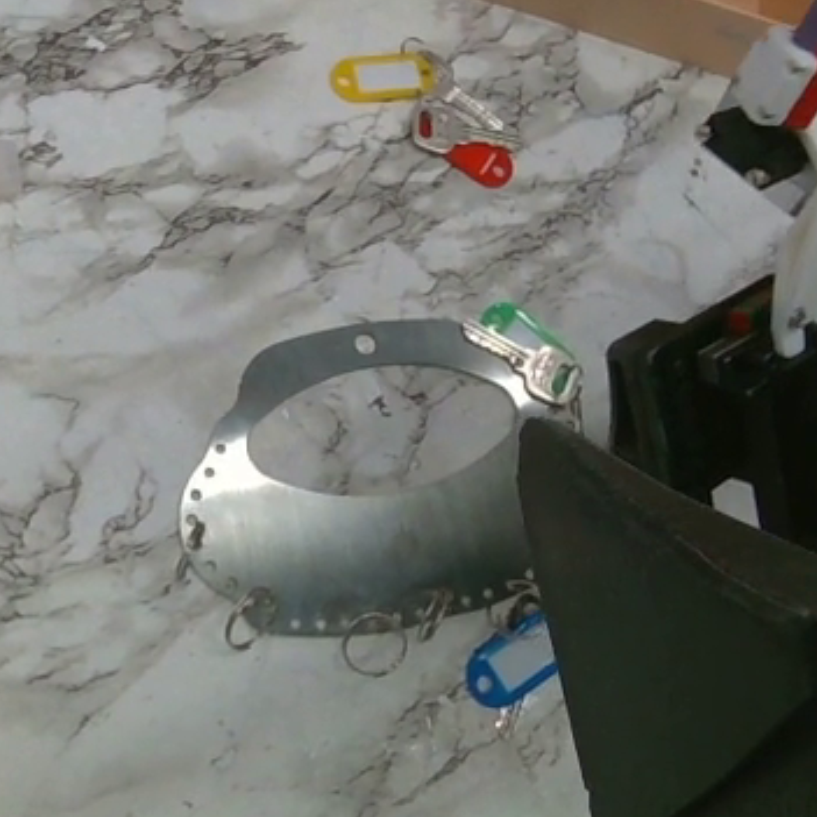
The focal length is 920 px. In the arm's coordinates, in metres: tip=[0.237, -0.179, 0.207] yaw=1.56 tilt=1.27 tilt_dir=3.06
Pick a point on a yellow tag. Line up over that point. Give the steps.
Yellow tag: at (401, 77)
Where the gripper would land: (152, 577)
Gap right in the image ≈ 0.100 m
Gap up in the image ≈ 0.223 m
Image right, in the arm's axes = (cos(yaw), sin(yaw)) = (cos(1.56), sin(1.56)) = (0.011, 1.000)
Image up, in the arm's axes = (-sin(yaw), cos(yaw)) = (-1.000, 0.011)
Move = gap right × image right + gap up × image up = 0.100 × (0.011, 1.000) + 0.223 × (-1.000, 0.011) = (-0.222, 0.102) m
Goal = tip + move = (0.237, -0.179) + (-0.222, 0.102) = (0.015, -0.077) m
Length of the move = √((-0.222)² + 0.102²) = 0.244 m
Already lined up (within 0.02 m)? 0.244 ≥ 0.02, so no
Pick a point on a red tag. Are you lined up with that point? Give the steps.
Red tag: at (482, 161)
Where the gripper would land: (152, 577)
Gap right in the image ≈ 0.137 m
Gap up in the image ≈ 0.185 m
Image right, in the arm's axes = (cos(yaw), sin(yaw)) = (cos(1.56), sin(1.56)) = (0.011, 1.000)
Image up, in the arm's axes = (-sin(yaw), cos(yaw)) = (-1.000, 0.011)
Move = gap right × image right + gap up × image up = 0.137 × (0.011, 1.000) + 0.185 × (-1.000, 0.011) = (-0.183, 0.139) m
Goal = tip + move = (0.237, -0.179) + (-0.183, 0.139) = (0.054, -0.040) m
Length of the move = √((-0.183)² + 0.139²) = 0.230 m
Lined up (within 0.02 m)? 0.230 ≥ 0.02, so no
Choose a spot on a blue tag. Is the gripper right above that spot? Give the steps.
Blue tag: at (513, 662)
Where the gripper would land: (152, 577)
Gap right in the image ≈ 0.136 m
Gap up in the image ≈ -0.028 m
Image right, in the arm's axes = (cos(yaw), sin(yaw)) = (cos(1.56), sin(1.56)) = (0.011, 1.000)
Image up, in the arm's axes = (-sin(yaw), cos(yaw)) = (-1.000, 0.011)
Move = gap right × image right + gap up × image up = 0.136 × (0.011, 1.000) + (-0.028) × (-1.000, 0.011) = (0.029, 0.136) m
Goal = tip + move = (0.237, -0.179) + (0.029, 0.136) = (0.266, -0.043) m
Length of the move = √(0.029² + 0.136²) = 0.139 m
Lined up (within 0.02 m)? 0.139 ≥ 0.02, so no
